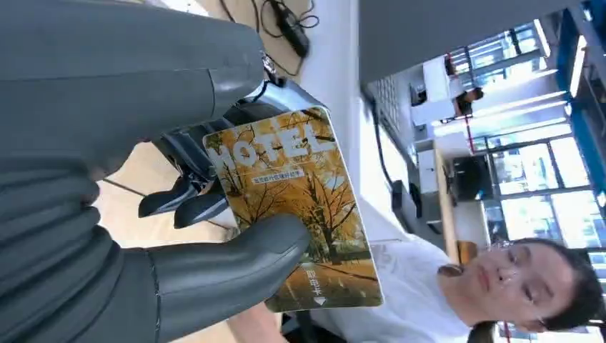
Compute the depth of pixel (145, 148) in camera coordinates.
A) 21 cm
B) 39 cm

B

